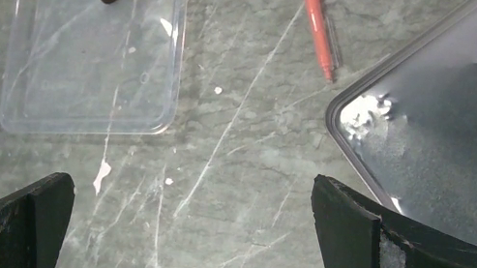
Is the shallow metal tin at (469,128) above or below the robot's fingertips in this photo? The shallow metal tin at (469,128) appears above the robot's fingertips in the photo.
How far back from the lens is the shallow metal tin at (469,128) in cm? That's 27.9cm.
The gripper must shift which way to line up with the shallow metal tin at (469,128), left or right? From what I can see, right.
